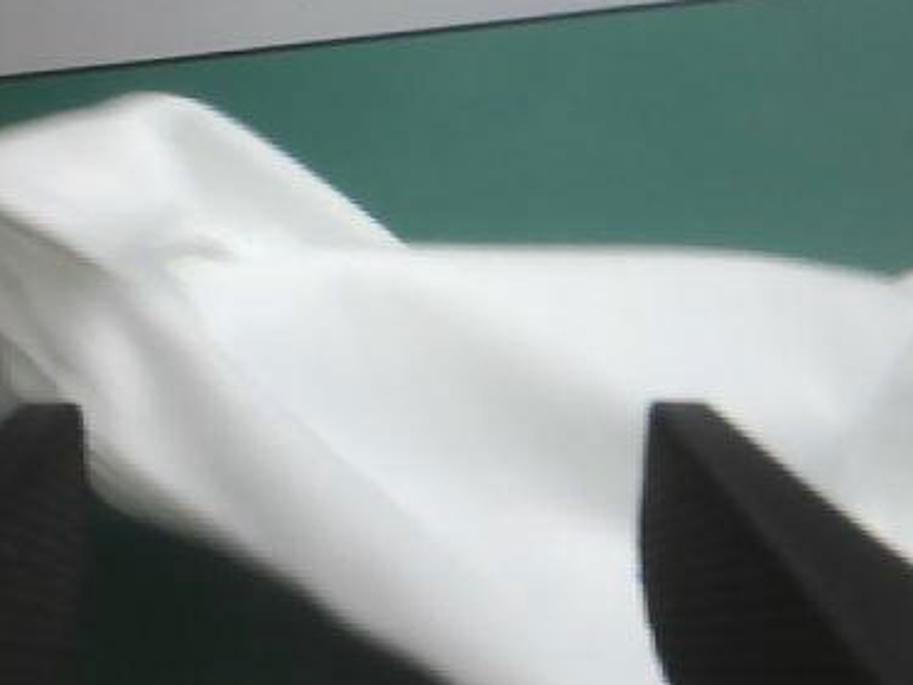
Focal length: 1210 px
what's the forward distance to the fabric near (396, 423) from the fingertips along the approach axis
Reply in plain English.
The along-axis distance from the fingertips to the fabric near (396, 423) works out to 4.9 in.
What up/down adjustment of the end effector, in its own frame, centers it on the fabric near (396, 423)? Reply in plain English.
For the arm to point straight at the fabric near (396, 423), its up/down shift in the tool frame is 2.9 in down.
